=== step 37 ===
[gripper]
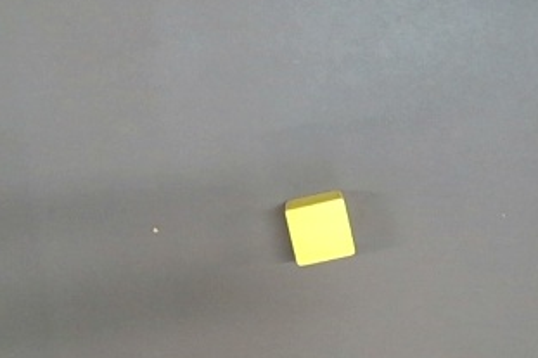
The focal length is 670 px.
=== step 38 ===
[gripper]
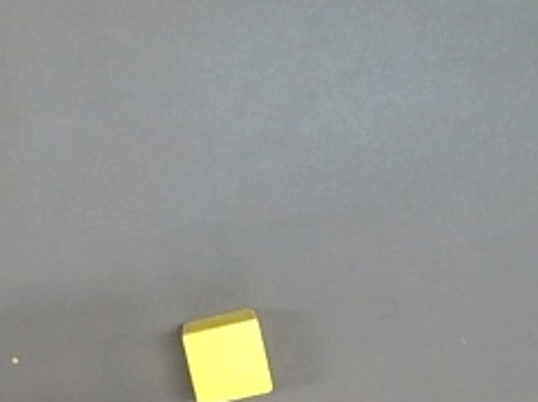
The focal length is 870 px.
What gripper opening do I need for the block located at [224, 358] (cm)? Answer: 5.3
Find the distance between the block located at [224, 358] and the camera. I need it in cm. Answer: 55.8
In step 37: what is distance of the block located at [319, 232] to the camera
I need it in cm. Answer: 55.8
